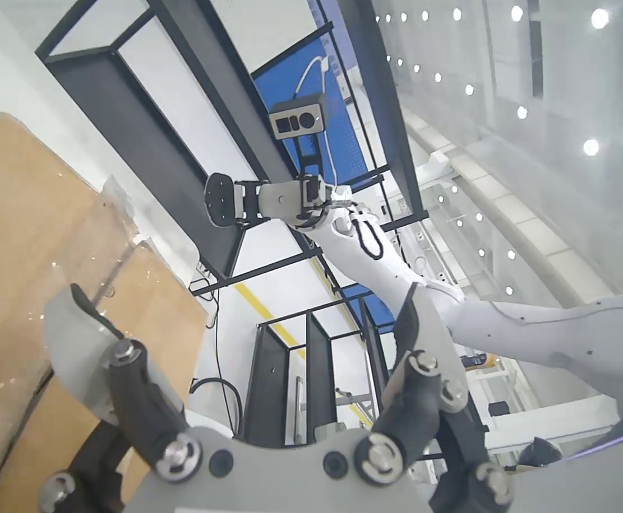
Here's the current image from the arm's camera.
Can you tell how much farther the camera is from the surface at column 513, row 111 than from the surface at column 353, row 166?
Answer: 1.38 m
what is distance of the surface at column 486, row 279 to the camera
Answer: 5.09 m
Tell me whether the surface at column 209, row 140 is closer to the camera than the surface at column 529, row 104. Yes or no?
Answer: yes
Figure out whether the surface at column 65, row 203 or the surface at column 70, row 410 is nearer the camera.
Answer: the surface at column 70, row 410
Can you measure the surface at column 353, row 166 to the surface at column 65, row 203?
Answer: 2.90 m
